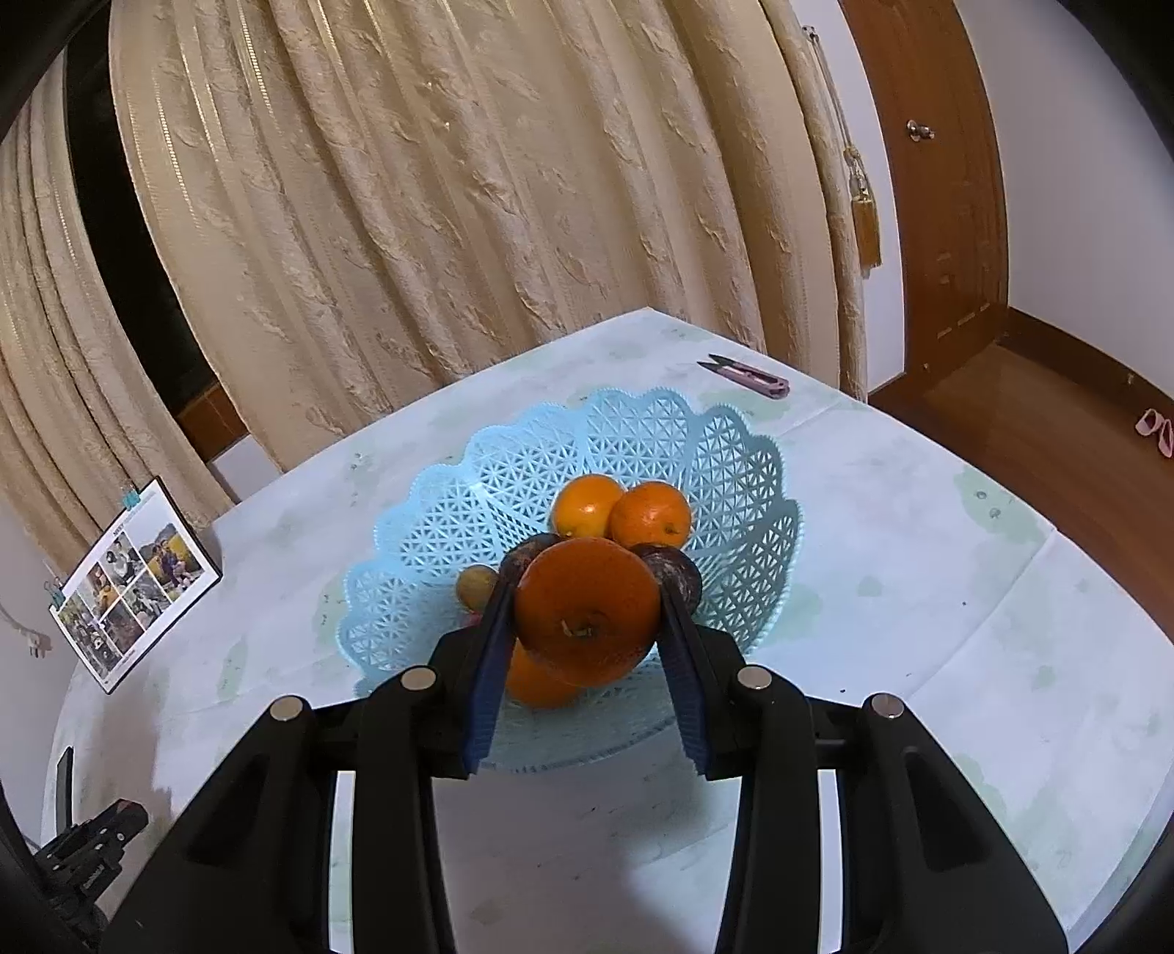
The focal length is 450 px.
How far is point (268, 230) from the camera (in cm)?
43.2
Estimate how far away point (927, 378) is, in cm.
123.1
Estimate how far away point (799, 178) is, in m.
0.608
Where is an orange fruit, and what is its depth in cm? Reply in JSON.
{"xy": [654, 511], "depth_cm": 20.4}
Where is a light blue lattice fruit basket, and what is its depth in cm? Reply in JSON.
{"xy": [462, 514], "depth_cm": 26.4}
